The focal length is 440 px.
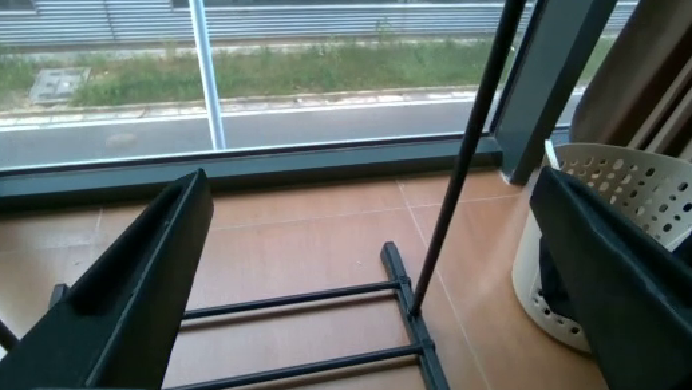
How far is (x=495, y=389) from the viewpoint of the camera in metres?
0.905

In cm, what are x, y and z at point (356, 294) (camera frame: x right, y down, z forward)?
(2.6, 23.5, 103.6)

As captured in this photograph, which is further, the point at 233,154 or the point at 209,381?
the point at 233,154

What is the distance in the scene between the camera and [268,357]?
924 mm

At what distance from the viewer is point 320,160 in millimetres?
1292

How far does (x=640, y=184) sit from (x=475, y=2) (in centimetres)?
68.5

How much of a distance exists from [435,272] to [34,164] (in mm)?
1165

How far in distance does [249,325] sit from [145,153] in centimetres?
70.1

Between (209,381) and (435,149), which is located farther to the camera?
(435,149)

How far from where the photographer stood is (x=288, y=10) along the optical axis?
1201 millimetres

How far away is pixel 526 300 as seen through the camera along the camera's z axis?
3.270 feet

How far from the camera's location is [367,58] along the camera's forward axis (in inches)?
53.17

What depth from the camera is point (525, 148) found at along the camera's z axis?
126.3 centimetres

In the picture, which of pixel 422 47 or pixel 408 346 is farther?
pixel 422 47

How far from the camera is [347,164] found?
1282mm

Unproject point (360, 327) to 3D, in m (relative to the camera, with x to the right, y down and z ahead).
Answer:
(0.034, 0.300, 0.989)

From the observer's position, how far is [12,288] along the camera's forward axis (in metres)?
0.989

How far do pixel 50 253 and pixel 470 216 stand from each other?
1.106 meters

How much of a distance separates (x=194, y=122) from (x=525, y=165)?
100.9 centimetres

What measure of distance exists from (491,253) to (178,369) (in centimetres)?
81.0

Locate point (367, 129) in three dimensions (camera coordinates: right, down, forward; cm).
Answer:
(7.3, -22.2, 148.7)
